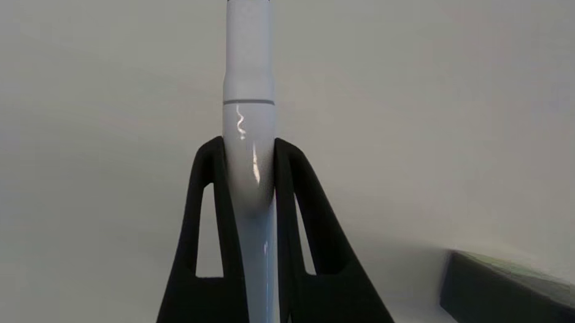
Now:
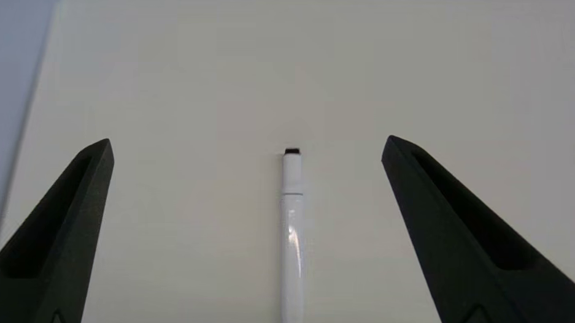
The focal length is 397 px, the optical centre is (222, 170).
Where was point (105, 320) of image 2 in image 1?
[78, 145]
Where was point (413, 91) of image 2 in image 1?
out of view
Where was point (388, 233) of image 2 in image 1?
[428, 106]
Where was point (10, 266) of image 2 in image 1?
on the gripper
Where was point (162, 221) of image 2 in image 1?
[156, 45]
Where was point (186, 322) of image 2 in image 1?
[165, 163]
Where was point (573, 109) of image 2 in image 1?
out of view
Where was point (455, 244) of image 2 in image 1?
on the gripper
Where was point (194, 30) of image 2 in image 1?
out of view
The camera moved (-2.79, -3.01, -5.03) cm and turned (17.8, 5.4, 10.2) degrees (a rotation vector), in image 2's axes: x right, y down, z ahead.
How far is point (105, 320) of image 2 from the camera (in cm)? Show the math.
Same point in image 1: (78, 145)
Lens distortion: small
With the camera's turn undone = (78, 145) rotated by (-17.8, -5.4, -10.2) degrees = (36, 304)
Disparity in x = 36 - 105 = -69 px
Pixels from centre = 36 - 222 = -186 px
Depth = (focal length * move right - pixels from centre * move ahead) / disparity = (397 * (-2.79) - (-186) * (-5.03)) / (-69) = (-1107.63 - 935.58) / (-69) = -2043.21 / (-69) = 29.6 cm
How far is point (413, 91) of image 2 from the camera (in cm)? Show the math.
Same point in image 1: out of view, so can't triangulate
Estimated depth ≈ 33.0 cm
